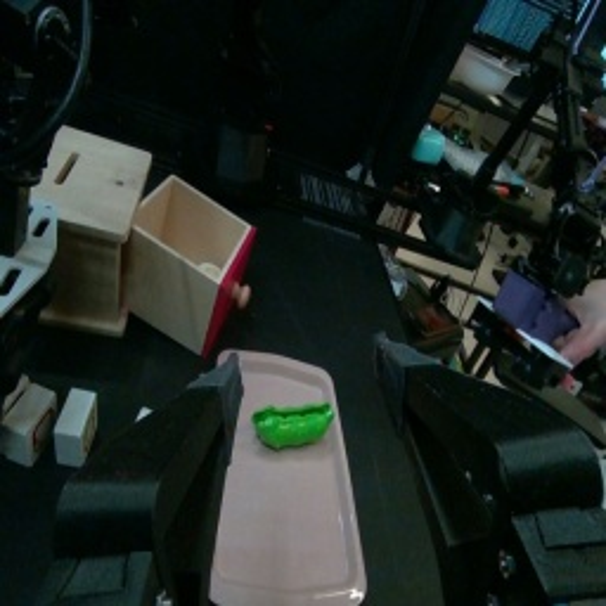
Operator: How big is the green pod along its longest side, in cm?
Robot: About 8.1 cm
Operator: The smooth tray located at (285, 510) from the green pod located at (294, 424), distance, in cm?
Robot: About 6.4 cm
